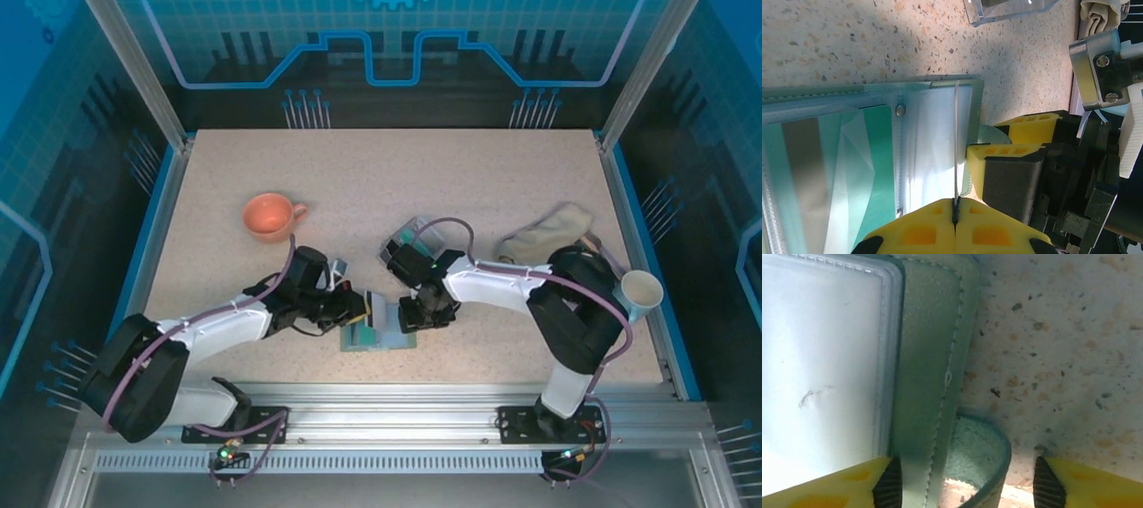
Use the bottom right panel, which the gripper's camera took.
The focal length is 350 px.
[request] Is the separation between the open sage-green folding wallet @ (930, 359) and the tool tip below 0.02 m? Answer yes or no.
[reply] no
